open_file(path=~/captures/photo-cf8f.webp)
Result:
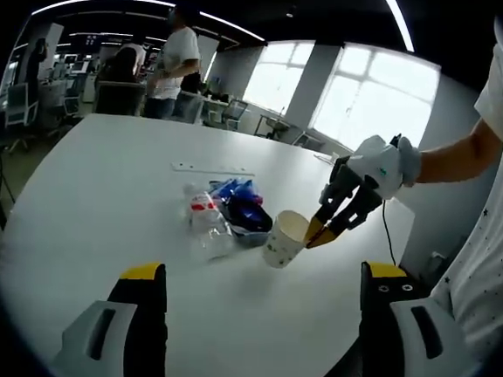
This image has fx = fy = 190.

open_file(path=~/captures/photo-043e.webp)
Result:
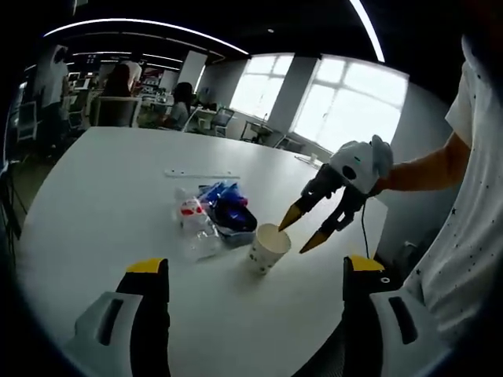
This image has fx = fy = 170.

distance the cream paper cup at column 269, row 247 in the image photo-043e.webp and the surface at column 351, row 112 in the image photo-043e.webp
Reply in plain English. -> It's about 268.2 centimetres.
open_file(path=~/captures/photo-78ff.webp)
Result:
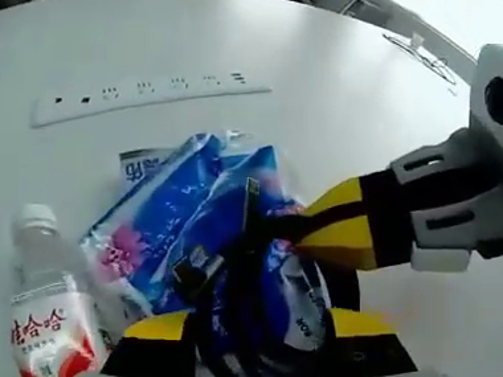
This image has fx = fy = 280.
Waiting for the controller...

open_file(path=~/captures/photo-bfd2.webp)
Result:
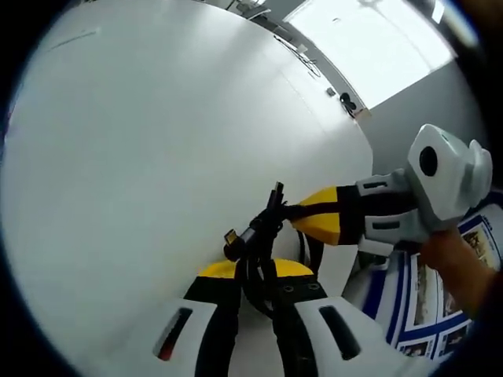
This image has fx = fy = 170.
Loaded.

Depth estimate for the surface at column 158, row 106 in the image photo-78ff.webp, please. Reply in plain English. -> Somewhere near 27.4 centimetres.
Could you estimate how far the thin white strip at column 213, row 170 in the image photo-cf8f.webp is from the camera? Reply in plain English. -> The camera is 58.0 centimetres from the thin white strip at column 213, row 170 in the image photo-cf8f.webp.
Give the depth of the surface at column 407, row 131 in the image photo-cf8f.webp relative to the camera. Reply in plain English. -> It's about 162.1 centimetres away.
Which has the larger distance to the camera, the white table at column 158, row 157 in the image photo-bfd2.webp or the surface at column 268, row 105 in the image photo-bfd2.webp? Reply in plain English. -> The surface at column 268, row 105 in the image photo-bfd2.webp is the more distant one.
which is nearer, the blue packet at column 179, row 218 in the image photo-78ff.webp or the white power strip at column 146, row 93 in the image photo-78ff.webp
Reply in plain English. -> The blue packet.
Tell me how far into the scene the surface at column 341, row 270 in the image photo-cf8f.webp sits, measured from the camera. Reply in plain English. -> Depth: 35.4 centimetres.
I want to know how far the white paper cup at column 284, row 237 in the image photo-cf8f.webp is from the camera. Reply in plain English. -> Around 25.3 centimetres.
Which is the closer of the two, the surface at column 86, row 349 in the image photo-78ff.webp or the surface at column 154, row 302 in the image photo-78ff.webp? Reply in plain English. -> The surface at column 86, row 349 in the image photo-78ff.webp sits closer.
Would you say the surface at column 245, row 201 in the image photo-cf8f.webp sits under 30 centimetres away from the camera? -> Nope
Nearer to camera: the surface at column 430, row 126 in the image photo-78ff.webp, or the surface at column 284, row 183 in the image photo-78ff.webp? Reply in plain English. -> The surface at column 284, row 183 in the image photo-78ff.webp, it seems.
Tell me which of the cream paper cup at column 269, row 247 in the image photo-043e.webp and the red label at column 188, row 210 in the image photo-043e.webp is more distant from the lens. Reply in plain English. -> The red label is farther.
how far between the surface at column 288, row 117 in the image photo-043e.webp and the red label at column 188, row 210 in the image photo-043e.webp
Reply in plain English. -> Around 302.9 centimetres, point to point.
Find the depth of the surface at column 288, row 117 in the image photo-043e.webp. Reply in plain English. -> 290.0 centimetres from the camera.
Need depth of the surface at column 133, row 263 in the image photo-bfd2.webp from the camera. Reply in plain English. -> About 7.7 centimetres from the camera.
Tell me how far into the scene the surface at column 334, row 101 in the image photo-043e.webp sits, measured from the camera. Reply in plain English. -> Somewhere near 227.5 centimetres.
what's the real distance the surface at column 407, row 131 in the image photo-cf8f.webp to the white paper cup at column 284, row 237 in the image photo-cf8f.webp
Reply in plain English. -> ~249.4 centimetres
